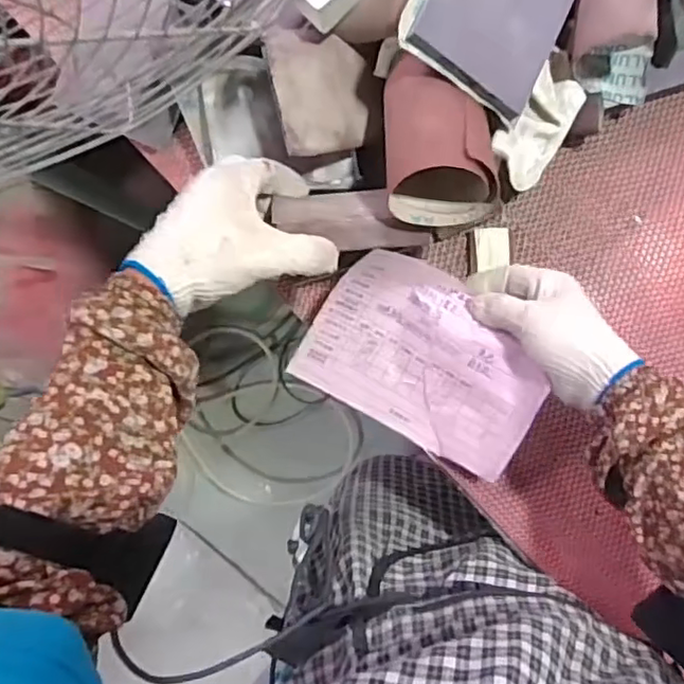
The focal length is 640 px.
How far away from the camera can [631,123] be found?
548mm

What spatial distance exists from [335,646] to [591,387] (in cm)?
26.4

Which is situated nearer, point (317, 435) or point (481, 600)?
point (481, 600)

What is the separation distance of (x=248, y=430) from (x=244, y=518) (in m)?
0.18

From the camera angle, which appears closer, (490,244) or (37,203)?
(490,244)

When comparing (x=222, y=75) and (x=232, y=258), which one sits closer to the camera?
(x=232, y=258)

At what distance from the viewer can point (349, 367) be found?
21.89 inches

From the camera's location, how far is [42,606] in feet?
1.14

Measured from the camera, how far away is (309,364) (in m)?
0.56

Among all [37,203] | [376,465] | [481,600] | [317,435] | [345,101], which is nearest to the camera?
[481,600]

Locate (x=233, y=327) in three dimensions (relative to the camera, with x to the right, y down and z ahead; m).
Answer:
(-0.202, -0.026, 1.282)

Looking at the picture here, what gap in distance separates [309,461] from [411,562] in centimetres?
71.5

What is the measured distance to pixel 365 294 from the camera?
1.778ft

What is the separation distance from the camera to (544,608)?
41.4 cm

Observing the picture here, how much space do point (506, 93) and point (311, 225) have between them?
0.564 ft

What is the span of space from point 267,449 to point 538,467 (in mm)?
817

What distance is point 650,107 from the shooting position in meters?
0.55

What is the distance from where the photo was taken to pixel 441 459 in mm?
563

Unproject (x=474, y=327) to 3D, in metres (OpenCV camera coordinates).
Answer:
(0.110, -0.012, 0.516)

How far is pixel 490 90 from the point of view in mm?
463

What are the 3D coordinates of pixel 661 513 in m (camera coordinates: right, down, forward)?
(0.215, 0.115, 0.405)

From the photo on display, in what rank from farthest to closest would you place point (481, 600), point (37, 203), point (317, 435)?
1. point (317, 435)
2. point (37, 203)
3. point (481, 600)
